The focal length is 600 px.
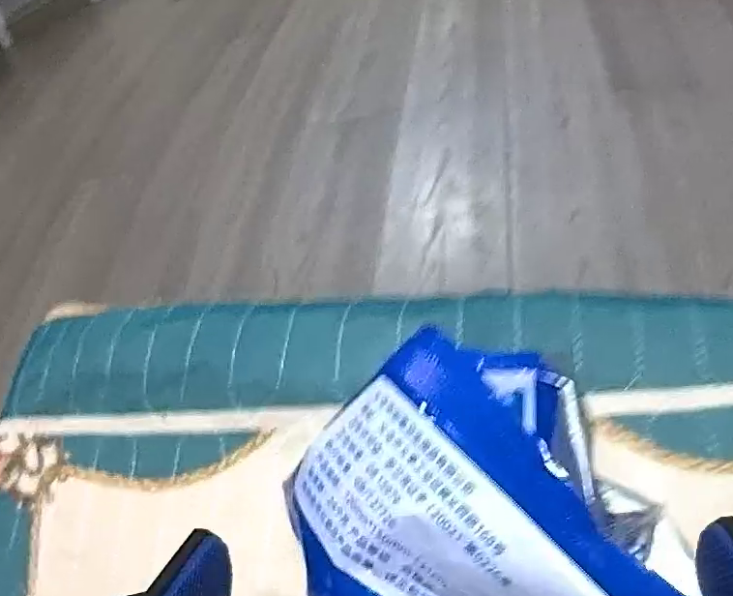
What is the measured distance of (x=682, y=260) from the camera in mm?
447

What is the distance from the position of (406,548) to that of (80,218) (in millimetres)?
755

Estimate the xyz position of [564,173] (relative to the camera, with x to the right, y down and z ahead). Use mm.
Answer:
(185, -122, 539)

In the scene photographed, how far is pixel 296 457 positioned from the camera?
17.7 cm

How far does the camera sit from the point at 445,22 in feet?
2.545

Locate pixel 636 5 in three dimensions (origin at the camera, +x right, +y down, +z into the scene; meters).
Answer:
(0.360, -0.429, 0.710)

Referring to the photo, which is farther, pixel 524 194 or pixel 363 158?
pixel 363 158

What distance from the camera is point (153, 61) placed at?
0.979 m

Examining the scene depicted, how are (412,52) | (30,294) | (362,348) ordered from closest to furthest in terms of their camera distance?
(362,348) < (30,294) < (412,52)

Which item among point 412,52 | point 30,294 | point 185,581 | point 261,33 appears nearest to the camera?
point 185,581

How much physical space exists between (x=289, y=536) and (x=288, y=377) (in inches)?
2.01

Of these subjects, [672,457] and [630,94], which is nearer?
[672,457]

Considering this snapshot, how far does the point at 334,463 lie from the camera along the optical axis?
12.6cm

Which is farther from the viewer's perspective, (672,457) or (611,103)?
(611,103)

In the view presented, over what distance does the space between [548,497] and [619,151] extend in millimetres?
524

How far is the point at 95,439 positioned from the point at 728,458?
0.213 metres

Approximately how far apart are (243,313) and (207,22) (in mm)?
996

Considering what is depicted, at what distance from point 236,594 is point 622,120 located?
0.581 meters

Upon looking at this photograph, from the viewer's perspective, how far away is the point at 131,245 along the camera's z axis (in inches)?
25.80

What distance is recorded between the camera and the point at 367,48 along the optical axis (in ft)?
2.549

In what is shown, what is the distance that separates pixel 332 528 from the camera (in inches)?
4.65

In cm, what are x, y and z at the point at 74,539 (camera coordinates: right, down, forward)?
(-10.8, 8.1, 18.2)

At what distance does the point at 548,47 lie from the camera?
2.232 ft
